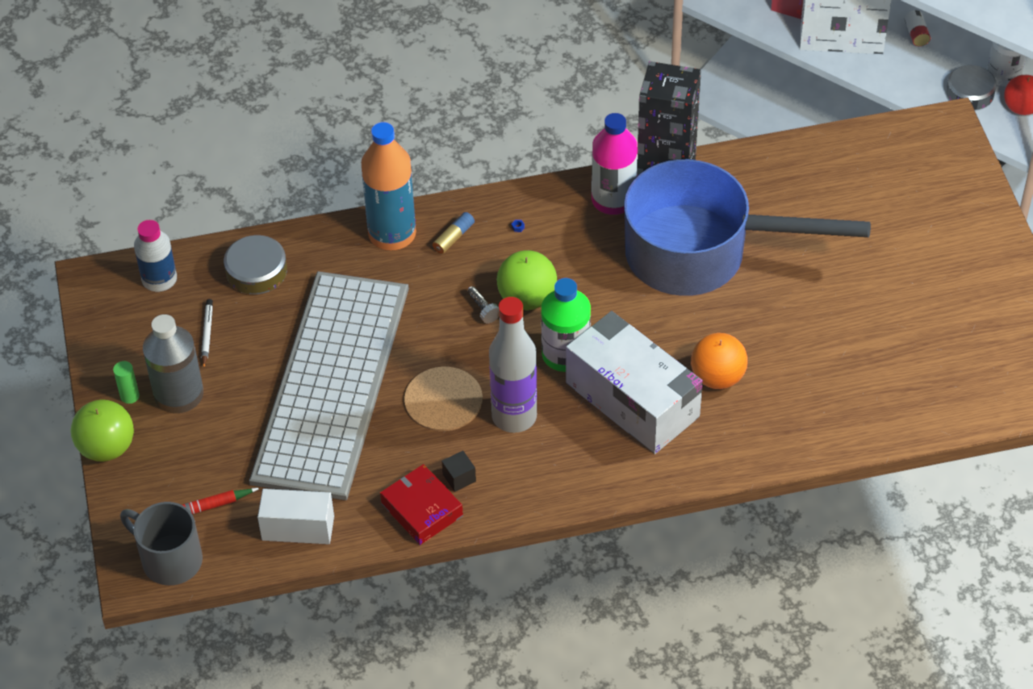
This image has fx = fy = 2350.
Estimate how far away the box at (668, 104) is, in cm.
342.7
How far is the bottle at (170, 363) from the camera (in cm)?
310.2
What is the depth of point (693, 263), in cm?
318.7
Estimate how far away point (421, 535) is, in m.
2.989
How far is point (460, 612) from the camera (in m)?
3.868
